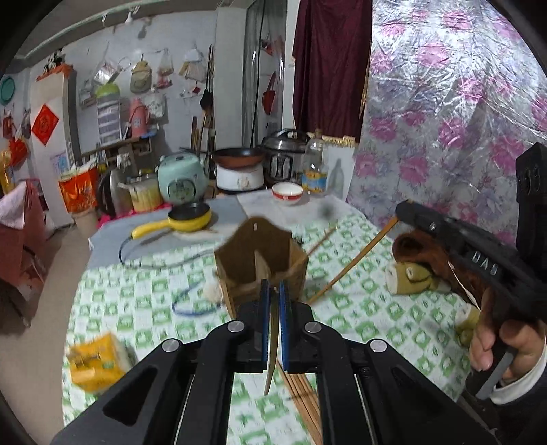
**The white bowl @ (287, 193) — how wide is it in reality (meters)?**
I'd say 0.116 m.

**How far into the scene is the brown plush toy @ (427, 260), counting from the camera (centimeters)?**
Roughly 38.2 cm.

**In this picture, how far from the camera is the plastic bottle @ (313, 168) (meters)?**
The camera is 0.838 m from the plastic bottle @ (313, 168).

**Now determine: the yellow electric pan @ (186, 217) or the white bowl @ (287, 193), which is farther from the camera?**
Farther: the white bowl

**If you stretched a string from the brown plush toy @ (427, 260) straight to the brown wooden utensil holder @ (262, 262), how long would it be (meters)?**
Approximately 0.371 m.

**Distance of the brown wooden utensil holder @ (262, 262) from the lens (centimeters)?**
34.2 cm.

